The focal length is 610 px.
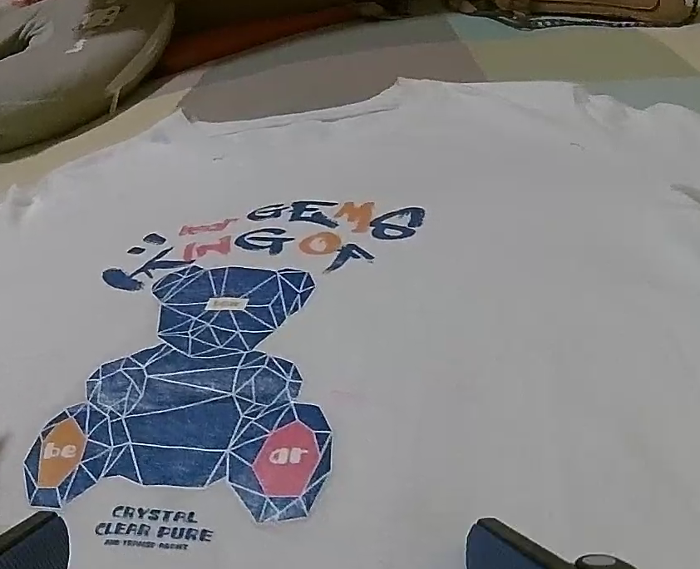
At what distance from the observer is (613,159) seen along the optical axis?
28.8 centimetres

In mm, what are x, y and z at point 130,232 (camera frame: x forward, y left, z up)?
(314, 114, 30)

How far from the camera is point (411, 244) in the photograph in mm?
254

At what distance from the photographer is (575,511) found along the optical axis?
145mm

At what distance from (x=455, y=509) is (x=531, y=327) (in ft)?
0.244

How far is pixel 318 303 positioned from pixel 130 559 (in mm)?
116

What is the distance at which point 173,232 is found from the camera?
0.987ft

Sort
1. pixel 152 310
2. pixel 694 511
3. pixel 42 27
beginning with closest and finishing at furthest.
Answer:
1. pixel 694 511
2. pixel 152 310
3. pixel 42 27

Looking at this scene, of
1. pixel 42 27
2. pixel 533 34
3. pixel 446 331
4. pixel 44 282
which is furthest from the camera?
pixel 42 27

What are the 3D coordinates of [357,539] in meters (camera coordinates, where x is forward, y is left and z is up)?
(0.150, -0.003, -0.065)

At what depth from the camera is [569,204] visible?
0.260m

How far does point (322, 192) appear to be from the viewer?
0.303 meters

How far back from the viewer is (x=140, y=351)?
22.6cm

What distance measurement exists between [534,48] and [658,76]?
0.361ft

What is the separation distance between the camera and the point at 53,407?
0.208m

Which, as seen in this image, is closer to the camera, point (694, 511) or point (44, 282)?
point (694, 511)

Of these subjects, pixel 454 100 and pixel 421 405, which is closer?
pixel 421 405

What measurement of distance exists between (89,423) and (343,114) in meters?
0.259

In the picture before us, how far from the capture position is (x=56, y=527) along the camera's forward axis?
0.112 metres

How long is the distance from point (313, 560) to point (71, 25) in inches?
25.04

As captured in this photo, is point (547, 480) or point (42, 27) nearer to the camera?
point (547, 480)

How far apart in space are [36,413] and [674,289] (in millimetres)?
239

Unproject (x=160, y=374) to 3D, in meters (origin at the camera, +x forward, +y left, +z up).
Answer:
(0.213, 0.068, -0.032)
